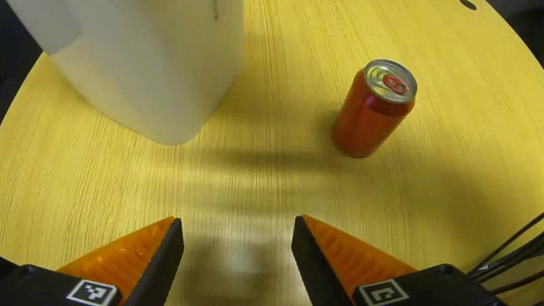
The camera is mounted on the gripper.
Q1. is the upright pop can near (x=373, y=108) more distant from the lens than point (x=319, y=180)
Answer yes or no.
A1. No.

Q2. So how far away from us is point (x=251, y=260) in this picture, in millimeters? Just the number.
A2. 250

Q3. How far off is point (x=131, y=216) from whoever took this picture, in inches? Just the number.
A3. 10.1

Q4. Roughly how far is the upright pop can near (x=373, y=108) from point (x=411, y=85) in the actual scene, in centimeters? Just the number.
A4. 4.4

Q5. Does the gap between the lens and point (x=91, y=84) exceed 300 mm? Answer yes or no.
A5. No.

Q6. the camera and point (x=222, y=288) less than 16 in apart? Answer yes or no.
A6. Yes.

